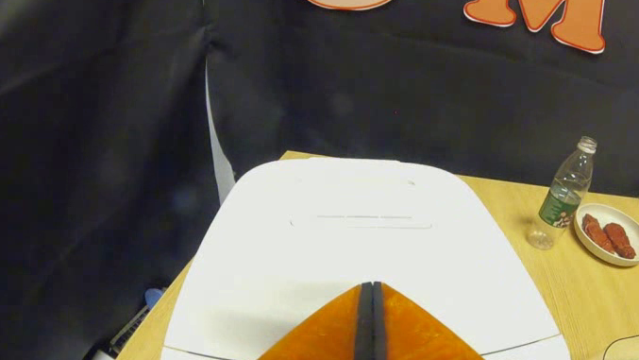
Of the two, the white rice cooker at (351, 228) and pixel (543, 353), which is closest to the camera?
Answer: pixel (543, 353)
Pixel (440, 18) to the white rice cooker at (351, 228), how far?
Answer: 575 mm
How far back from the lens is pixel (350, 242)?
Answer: 222 mm
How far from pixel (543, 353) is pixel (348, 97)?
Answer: 708 mm
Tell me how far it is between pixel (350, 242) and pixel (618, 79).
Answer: 767 mm
